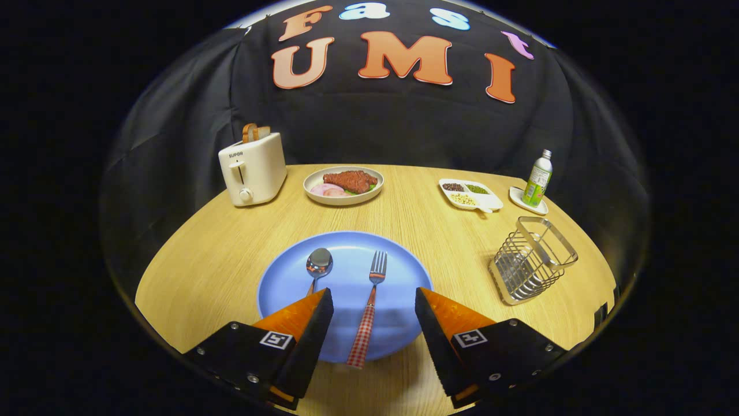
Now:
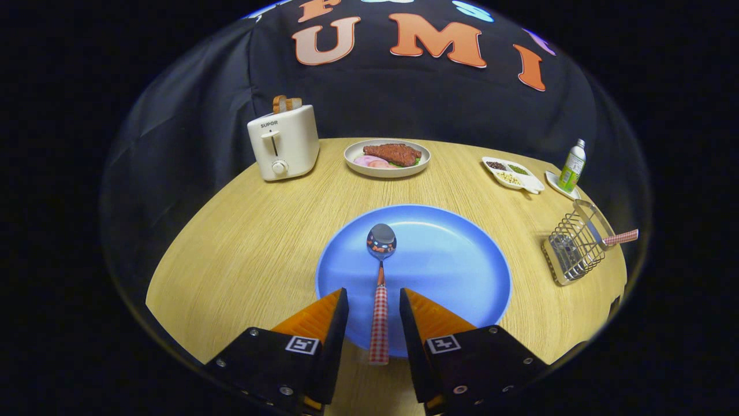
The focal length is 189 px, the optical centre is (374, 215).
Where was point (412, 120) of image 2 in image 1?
[377, 144]
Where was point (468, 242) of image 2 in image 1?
[400, 265]
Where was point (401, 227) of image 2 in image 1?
[338, 251]
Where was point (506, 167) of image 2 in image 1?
[463, 188]
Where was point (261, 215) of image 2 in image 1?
[228, 236]
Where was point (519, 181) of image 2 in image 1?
[475, 201]
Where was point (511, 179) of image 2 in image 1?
[465, 200]
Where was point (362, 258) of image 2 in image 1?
[302, 276]
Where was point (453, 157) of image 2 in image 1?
[410, 181]
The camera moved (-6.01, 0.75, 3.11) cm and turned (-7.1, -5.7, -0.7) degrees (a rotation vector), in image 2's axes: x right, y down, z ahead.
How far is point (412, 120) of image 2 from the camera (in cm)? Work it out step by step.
In image 1: (377, 144)
Lens distortion: too large to triangulate
Depth: about 60.3 cm
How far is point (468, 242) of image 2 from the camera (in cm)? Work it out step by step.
In image 1: (400, 265)
Lens distortion: too large to triangulate
Depth: about 21.4 cm
